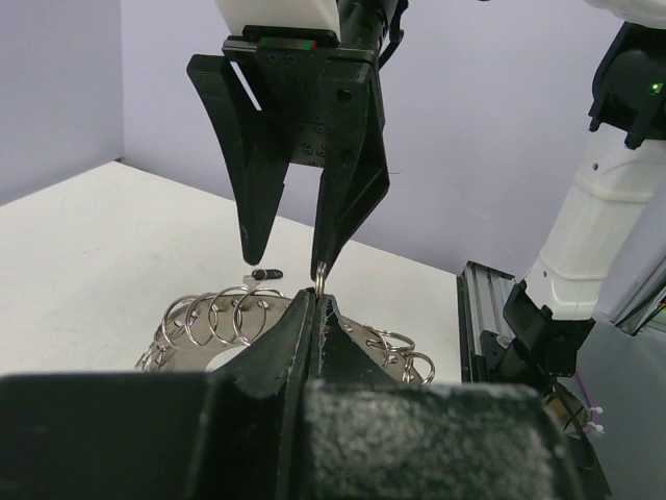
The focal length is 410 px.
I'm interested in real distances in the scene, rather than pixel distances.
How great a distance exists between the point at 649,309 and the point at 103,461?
885 millimetres

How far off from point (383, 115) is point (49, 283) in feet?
1.555

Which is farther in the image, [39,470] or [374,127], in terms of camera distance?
[374,127]

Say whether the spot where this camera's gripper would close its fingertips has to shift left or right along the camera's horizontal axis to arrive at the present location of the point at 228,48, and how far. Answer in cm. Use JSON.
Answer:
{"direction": "left", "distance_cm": 4.6}

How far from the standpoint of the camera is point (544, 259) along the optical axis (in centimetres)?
44.0

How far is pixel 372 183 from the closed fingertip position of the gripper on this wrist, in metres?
0.120

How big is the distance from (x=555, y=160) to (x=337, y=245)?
0.582m

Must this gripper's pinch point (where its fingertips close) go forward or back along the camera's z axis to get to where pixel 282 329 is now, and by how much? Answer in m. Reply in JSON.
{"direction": "back", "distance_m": 0.044}

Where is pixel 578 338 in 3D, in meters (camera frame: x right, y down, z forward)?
(0.268, 0.090, 0.440)

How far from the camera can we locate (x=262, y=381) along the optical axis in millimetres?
71

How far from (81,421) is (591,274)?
47.0cm

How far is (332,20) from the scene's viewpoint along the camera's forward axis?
186 mm

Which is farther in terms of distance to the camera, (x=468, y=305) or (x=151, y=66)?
(x=151, y=66)

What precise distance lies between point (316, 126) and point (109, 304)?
1.267ft

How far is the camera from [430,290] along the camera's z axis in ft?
2.255

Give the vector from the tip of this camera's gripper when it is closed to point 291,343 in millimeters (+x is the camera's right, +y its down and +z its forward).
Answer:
(-4, 4, -53)

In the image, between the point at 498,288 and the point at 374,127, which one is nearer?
the point at 374,127

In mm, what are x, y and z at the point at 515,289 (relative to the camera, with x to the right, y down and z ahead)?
(218, 41, 482)

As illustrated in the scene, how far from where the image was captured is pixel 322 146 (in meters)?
0.252

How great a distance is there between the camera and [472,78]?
64.3 centimetres

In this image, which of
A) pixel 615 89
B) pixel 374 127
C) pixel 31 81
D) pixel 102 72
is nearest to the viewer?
pixel 374 127

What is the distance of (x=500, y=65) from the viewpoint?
0.626m

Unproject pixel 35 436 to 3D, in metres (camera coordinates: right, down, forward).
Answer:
(-0.023, 0.014, 0.031)

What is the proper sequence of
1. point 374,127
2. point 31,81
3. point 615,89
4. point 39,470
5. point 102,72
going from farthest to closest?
point 102,72, point 31,81, point 615,89, point 374,127, point 39,470

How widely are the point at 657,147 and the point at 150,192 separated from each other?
0.718 m

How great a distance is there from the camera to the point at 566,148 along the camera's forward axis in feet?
2.164

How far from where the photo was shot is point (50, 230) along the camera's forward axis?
0.575 m
